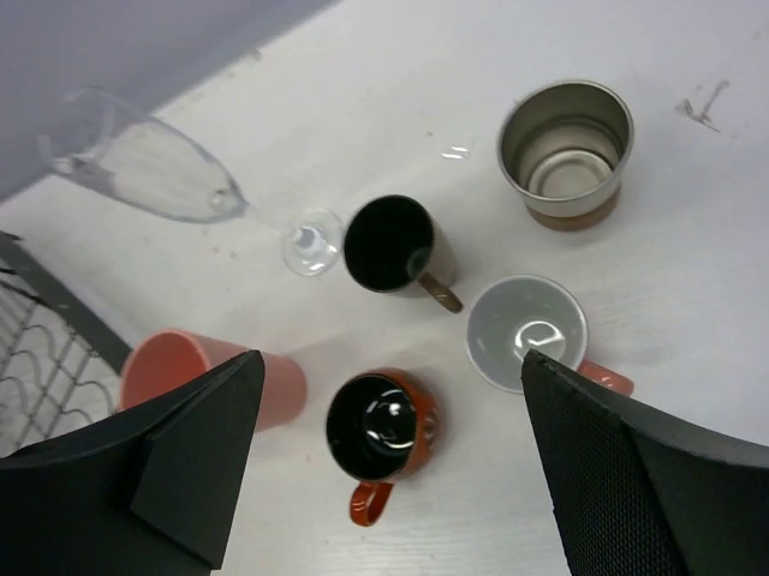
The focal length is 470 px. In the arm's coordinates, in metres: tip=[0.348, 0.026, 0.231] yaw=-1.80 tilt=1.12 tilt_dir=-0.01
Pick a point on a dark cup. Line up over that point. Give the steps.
Dark cup: at (397, 246)
Where the gripper would land: (493, 370)
Gap right in the picture ~ -0.064 m
Gap up in the picture ~ 0.087 m
Picture right, in the arm's axes = (cos(yaw), sin(yaw)) = (cos(-1.80), sin(-1.80)) = (-0.227, -0.974)
Picture up, in the arm's axes = (-sin(yaw), cos(yaw)) = (0.974, -0.227)
Move = gap right * picture right + gap up * picture up = -0.064 * (-0.227, -0.974) + 0.087 * (0.974, -0.227) = (0.099, 0.043) m
New position = tip + move = (0.348, 0.026) + (0.099, 0.043) = (0.447, 0.069) m
Length of the move = sqrt(0.099**2 + 0.043**2) = 0.108 m
Lined up before moving (within 0.02 m)? 0.108 >= 0.02, so no
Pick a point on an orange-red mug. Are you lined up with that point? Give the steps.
Orange-red mug: at (382, 426)
Where the gripper would land: (493, 370)
Gap right in the picture ~ -0.097 m
Gap up in the picture ~ -0.038 m
Picture right, in the arm's axes = (cos(yaw), sin(yaw)) = (cos(-1.80), sin(-1.80)) = (-0.227, -0.974)
Picture up, in the arm's axes = (-sin(yaw), cos(yaw)) = (0.974, -0.227)
Move = gap right * picture right + gap up * picture up = -0.097 * (-0.227, -0.974) + (-0.038) * (0.974, -0.227) = (-0.015, 0.103) m
New position = tip + move = (0.348, 0.026) + (-0.015, 0.103) = (0.333, 0.129) m
Length of the move = sqrt((-0.015)**2 + 0.103**2) = 0.104 m
Lined up (within 0.02 m)? 0.104 >= 0.02, so no
